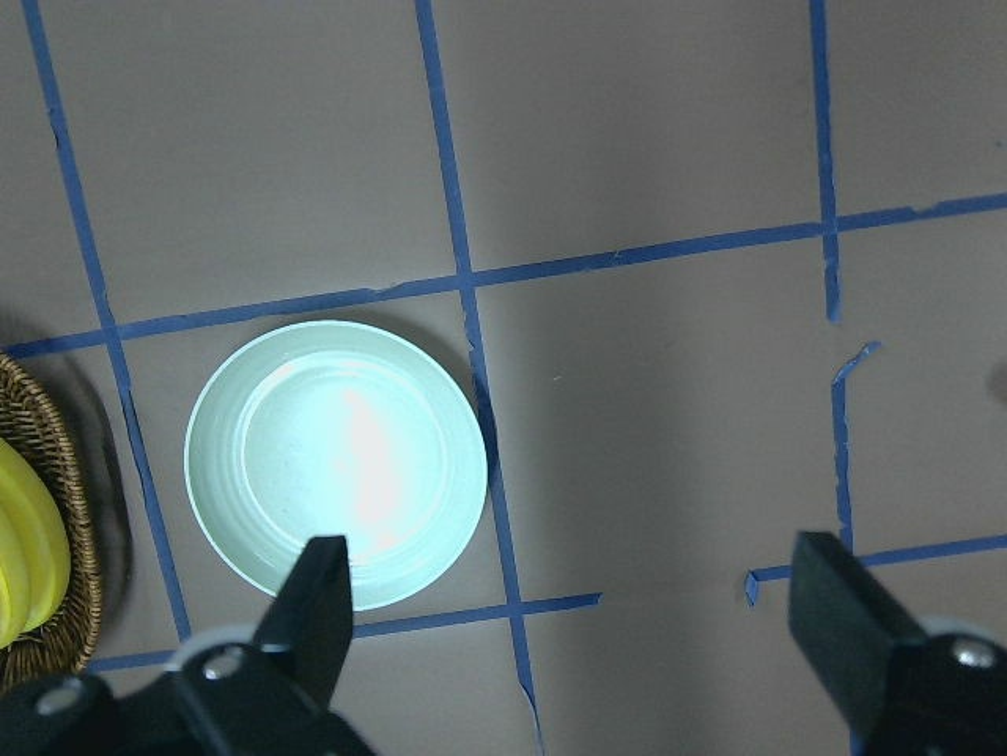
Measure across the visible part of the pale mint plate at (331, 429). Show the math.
Actual size ~ 19.6 cm
Edges: (186, 437), (485, 487)
Apparent size = sqrt((485 - 186)**2 + (487 - 437)**2) = 303 px
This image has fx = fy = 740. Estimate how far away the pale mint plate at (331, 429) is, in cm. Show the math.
Depth = focal length * actual size / apparent size = 740 * 19.6 / 303 = 47.9 cm
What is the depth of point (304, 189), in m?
0.47
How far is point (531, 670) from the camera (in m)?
0.54
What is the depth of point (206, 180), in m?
0.47
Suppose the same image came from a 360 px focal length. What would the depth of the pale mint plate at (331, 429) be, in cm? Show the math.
Depth = focal length * actual size / apparent size = 360 * 19.6 / 303 = 23.3 cm
